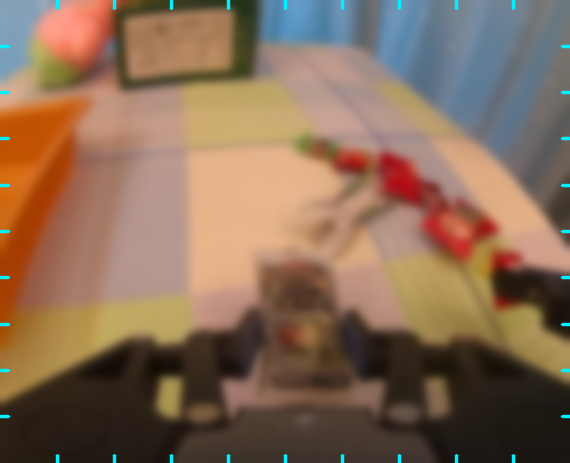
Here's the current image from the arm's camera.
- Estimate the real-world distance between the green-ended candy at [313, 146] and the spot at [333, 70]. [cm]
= 28.5
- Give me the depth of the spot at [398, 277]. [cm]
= 25.7
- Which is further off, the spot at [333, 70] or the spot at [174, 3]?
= spot at [333, 70]
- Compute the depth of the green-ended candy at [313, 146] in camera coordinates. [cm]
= 34.9
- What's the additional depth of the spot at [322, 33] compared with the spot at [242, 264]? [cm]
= 48.8
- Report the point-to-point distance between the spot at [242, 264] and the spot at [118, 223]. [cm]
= 11.5
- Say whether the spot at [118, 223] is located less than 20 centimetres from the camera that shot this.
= No
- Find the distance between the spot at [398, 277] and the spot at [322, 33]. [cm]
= 71.5
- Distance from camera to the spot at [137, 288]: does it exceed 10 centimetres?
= Yes
